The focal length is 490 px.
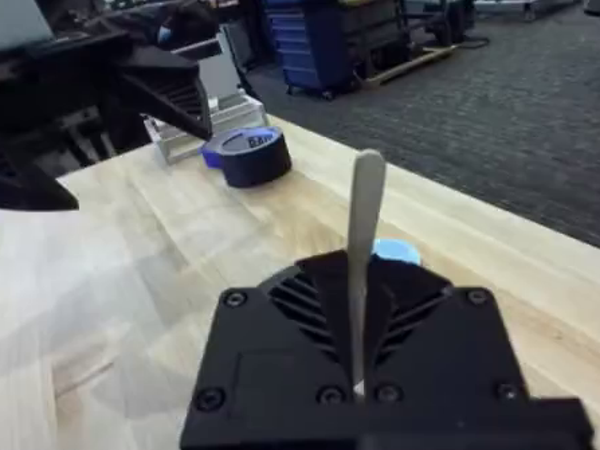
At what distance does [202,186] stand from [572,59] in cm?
374.0

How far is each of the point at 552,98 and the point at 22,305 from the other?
3.182 meters

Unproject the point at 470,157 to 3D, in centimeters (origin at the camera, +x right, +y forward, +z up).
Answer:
(90.8, 253.4, 35.9)

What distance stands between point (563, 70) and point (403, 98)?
3.831 feet

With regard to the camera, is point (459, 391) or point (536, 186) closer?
point (459, 391)

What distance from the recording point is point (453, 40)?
14.962 feet

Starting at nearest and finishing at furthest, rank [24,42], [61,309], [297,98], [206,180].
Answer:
1. [24,42]
2. [61,309]
3. [206,180]
4. [297,98]

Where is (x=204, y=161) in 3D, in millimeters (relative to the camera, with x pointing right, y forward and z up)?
(-144, 775, 97)

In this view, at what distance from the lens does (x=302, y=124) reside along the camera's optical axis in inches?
146.24

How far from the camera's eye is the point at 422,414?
0.375ft

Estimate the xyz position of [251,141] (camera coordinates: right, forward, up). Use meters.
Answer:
(-0.067, 0.705, 0.118)

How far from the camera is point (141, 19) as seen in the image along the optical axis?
178.2 cm

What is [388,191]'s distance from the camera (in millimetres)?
549

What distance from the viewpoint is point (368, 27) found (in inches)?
164.09

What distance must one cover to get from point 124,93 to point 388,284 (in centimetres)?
28.1

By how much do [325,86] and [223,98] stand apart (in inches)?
131.67

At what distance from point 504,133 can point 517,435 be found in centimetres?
288.2

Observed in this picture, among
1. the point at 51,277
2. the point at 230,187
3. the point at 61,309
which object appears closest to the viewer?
the point at 61,309

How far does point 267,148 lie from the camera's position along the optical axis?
641mm

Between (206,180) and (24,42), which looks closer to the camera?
(24,42)

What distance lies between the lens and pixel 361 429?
0.111 m

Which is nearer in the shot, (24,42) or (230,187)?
(24,42)

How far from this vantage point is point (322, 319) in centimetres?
16.7
